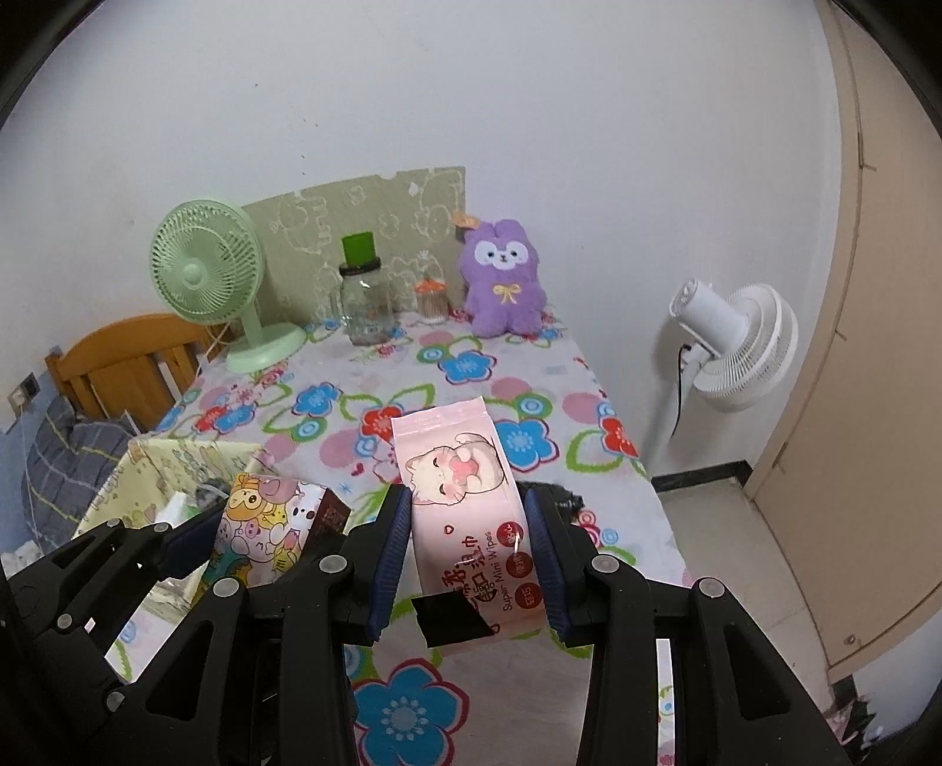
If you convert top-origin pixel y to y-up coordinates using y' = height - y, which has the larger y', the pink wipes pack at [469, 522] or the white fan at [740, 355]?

the white fan

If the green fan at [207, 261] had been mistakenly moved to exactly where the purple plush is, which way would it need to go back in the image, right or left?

left

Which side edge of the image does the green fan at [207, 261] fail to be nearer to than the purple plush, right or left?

right

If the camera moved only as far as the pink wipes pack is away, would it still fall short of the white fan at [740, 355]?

yes

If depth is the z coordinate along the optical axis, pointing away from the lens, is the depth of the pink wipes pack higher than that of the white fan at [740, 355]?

no

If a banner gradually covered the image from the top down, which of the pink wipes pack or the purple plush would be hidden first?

the purple plush

